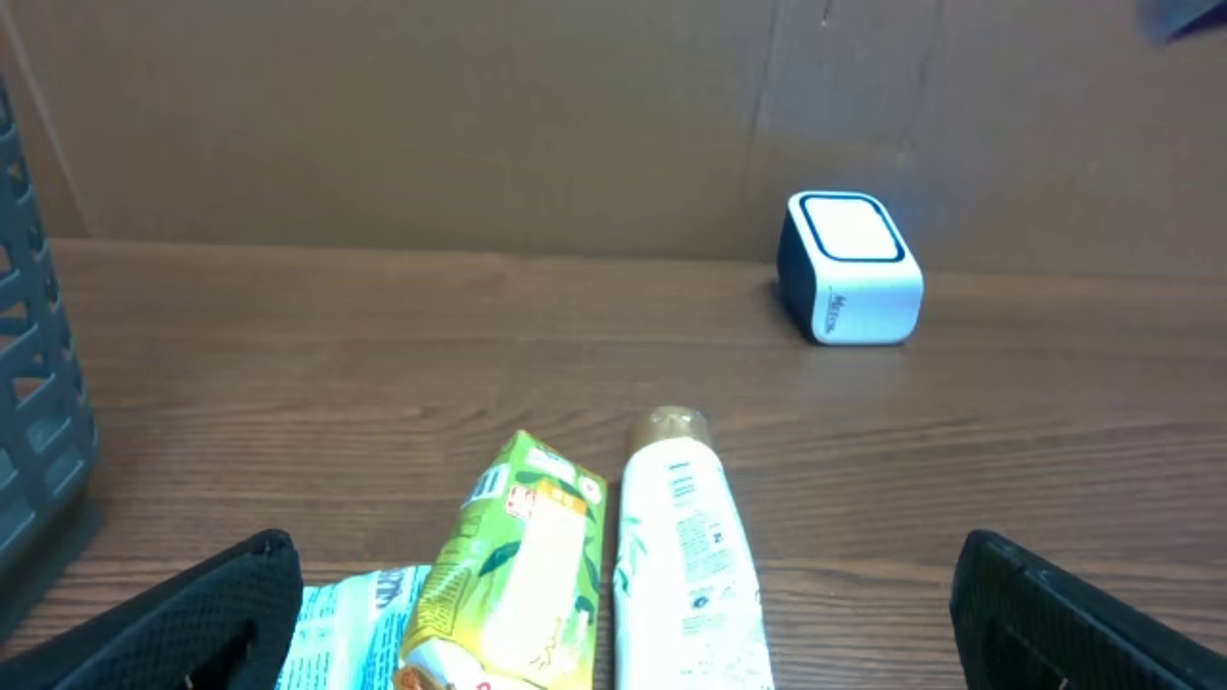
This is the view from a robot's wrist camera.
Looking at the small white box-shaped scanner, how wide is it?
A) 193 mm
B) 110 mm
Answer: B)
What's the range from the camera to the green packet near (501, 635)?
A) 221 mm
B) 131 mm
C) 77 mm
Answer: A)
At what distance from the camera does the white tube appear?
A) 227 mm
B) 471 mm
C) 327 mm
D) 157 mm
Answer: A)
